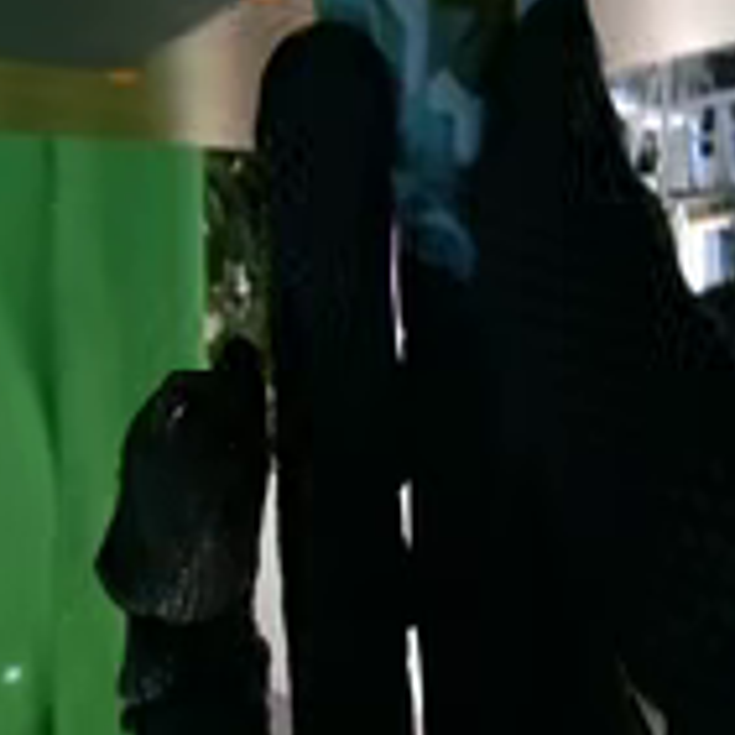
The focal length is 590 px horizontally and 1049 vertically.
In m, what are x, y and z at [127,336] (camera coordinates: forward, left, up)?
(1.286, 0.506, 0.034)

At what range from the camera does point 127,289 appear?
1.29 meters

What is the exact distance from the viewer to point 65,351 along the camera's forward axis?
121.4 cm

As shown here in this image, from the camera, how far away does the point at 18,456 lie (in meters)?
1.15

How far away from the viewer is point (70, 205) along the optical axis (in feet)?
3.99

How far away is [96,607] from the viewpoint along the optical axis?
1.25 m

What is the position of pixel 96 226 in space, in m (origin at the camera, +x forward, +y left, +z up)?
(1.247, 0.550, 0.158)

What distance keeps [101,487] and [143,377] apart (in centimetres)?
15.5

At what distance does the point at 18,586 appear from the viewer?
1151 millimetres

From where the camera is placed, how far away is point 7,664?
1.14m

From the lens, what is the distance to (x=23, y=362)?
3.814ft

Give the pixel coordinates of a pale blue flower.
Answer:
(430, 54)
